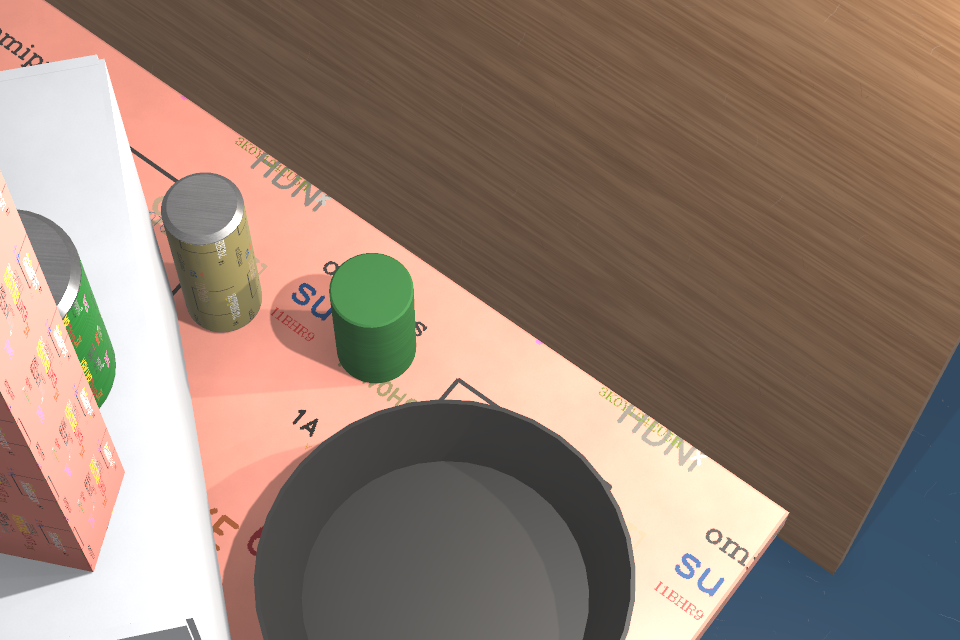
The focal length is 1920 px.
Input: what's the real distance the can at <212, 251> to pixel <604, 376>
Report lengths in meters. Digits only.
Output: 0.87
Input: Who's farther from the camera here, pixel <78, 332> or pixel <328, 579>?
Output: pixel <328, 579>
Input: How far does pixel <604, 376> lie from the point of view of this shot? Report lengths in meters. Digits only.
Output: 2.03
